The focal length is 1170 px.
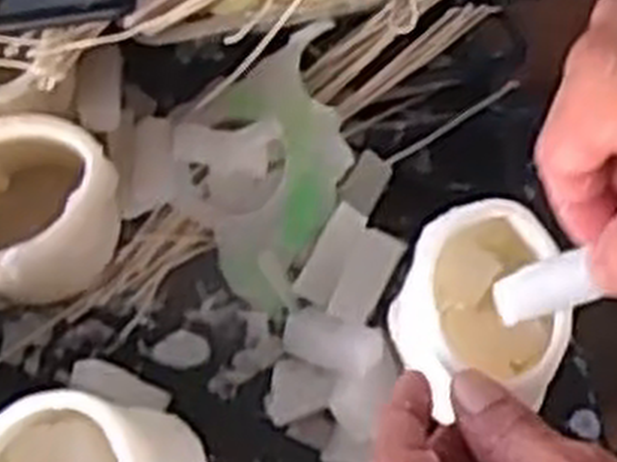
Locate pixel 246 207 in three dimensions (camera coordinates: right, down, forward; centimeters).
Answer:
(-2.8, -1.1, 52.3)

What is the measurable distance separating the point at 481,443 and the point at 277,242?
0.164 metres

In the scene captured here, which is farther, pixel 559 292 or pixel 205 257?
pixel 205 257

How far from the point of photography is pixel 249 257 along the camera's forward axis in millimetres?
521

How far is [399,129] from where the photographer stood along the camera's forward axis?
53.5cm

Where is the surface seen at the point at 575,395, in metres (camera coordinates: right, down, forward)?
(0.118, 0.072, 0.524)

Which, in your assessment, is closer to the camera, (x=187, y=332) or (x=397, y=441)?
(x=397, y=441)

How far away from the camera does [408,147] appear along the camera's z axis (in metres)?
0.529

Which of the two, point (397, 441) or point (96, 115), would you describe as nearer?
point (397, 441)

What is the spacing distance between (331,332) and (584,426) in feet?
0.385

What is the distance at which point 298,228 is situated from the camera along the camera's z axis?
1.703 feet

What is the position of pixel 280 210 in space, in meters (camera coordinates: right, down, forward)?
(-0.012, -0.009, 0.519)

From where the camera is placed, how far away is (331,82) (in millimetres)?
537

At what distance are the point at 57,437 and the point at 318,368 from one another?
123 millimetres

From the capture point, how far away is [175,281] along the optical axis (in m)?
0.531

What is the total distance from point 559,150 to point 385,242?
0.535ft

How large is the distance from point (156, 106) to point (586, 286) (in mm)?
232

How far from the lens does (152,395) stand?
1.629ft

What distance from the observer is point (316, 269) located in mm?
513

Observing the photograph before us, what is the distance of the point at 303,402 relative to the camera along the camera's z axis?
0.509 meters

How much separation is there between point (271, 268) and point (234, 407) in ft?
0.203
